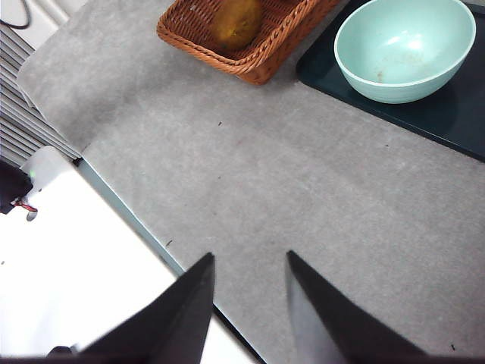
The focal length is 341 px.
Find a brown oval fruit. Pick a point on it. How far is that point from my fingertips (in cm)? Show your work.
Where the fingertips would meet: at (251, 263), depth ≈ 12.3 cm
Brown oval fruit: at (236, 22), depth ≈ 41.9 cm
Ahead = object depth − fingertip depth = 41.9 − 12.3 = 29.6 cm
Right of the fingertips ≈ -1.5 cm
Down from the fingertips ≈ -22.3 cm
Straight-line distance = √(ahead² + right² + down²) = √(29.6² + (-1.5)² + (-22.3)²) = 37.1 cm
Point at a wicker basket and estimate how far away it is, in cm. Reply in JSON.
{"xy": [266, 57], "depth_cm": 36.9}
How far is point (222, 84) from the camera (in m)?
0.455
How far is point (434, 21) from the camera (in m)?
0.345
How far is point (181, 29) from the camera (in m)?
0.476
